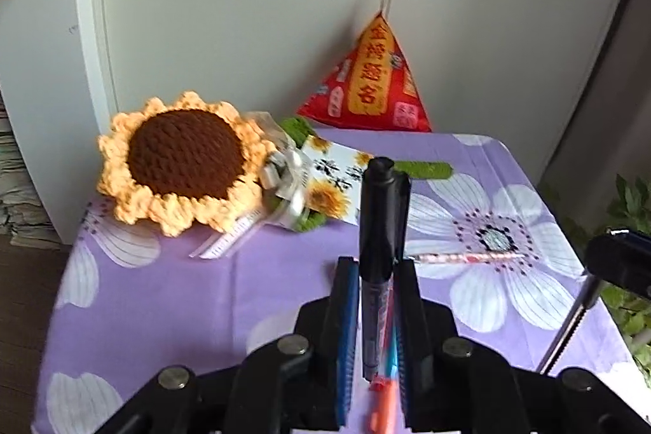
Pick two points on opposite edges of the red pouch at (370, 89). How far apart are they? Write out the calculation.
Actual span: about 17.9 cm
Edge pixels: (339, 63), (422, 131)
Apparent span = sqrt((422 - 339)^2 + (131 - 63)^2) = 107 px
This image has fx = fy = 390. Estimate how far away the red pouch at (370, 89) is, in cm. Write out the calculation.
Depth = focal length * actual span / apparent span = 390 * 17.9 / 107 = 65.2 cm
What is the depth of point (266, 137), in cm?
42.8
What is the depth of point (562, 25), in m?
0.754
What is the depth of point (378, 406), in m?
0.273
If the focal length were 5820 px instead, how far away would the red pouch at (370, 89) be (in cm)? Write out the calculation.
Depth = focal length * actual span / apparent span = 5820 * 17.9 / 107 = 973.6 cm
